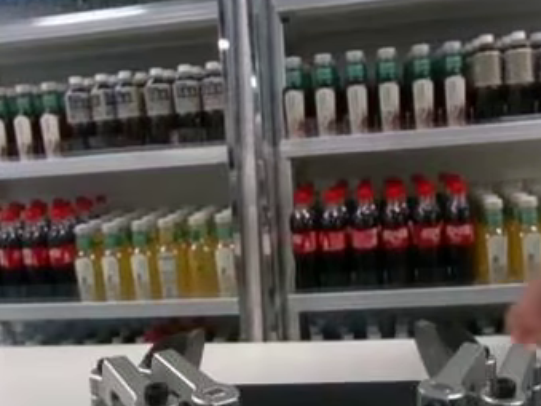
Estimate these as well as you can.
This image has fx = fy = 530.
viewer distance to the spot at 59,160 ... 4 feet.
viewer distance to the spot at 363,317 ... 4 feet.
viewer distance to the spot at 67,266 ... 4 feet.
